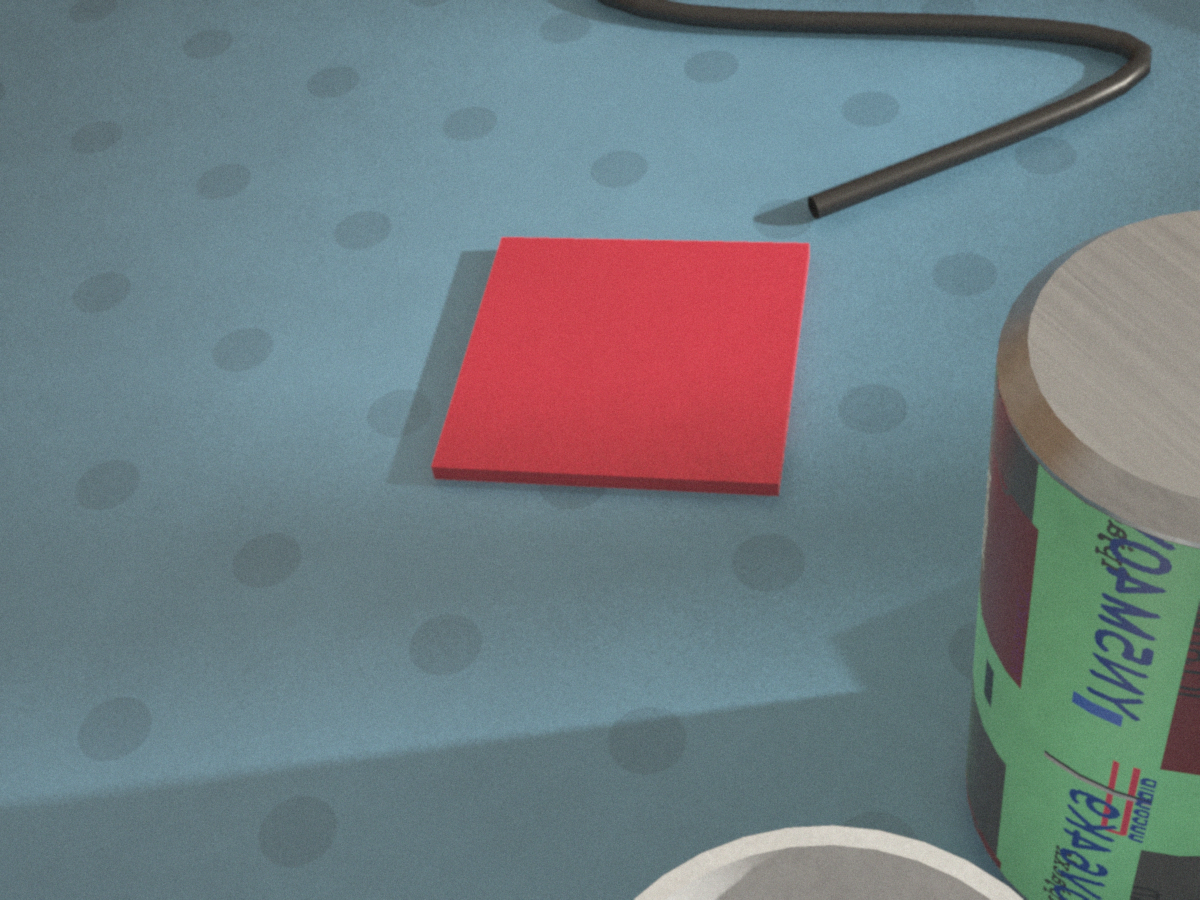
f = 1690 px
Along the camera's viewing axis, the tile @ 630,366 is sixteen inches out.
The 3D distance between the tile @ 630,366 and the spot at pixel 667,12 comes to six inches.
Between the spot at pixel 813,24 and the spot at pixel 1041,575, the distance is eleven inches.
